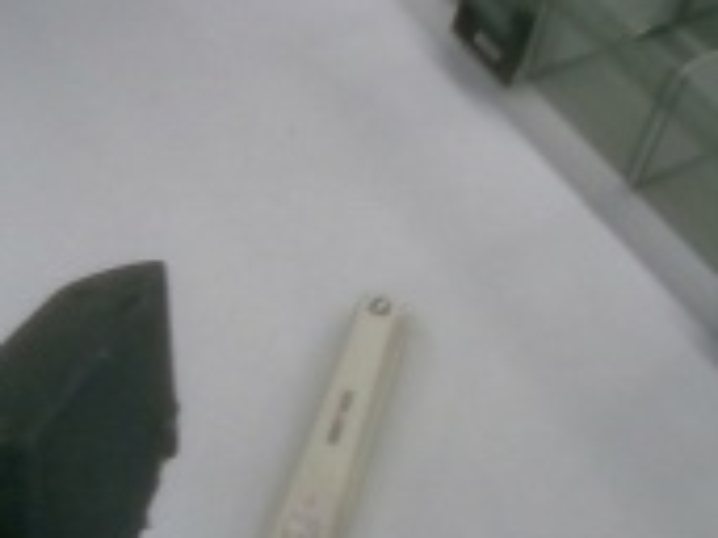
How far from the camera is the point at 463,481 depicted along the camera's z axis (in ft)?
0.632

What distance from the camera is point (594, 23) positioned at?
0.229m

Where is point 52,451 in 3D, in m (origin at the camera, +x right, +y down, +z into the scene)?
(-0.023, 0.014, 0.069)

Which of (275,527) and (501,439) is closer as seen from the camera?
(275,527)

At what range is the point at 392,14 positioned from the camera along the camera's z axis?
285 millimetres

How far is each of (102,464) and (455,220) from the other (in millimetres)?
166

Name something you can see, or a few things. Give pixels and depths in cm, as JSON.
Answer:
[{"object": "stick", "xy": [329, 456], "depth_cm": 18.1}]

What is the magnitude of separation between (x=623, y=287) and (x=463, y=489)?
0.071 m

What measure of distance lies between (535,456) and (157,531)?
0.080 meters

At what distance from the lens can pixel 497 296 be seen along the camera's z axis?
22.3cm

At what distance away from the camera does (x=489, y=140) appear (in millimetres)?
255

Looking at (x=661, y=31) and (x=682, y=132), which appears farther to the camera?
(x=661, y=31)

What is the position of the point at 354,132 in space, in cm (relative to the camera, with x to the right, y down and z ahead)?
(-0.1, -3.8, 25.2)

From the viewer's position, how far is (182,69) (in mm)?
262

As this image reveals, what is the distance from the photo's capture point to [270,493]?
0.187 meters

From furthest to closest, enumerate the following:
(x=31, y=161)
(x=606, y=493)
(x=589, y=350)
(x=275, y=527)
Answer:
(x=31, y=161), (x=589, y=350), (x=606, y=493), (x=275, y=527)

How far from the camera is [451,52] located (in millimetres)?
276

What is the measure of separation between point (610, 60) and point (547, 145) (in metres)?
0.033
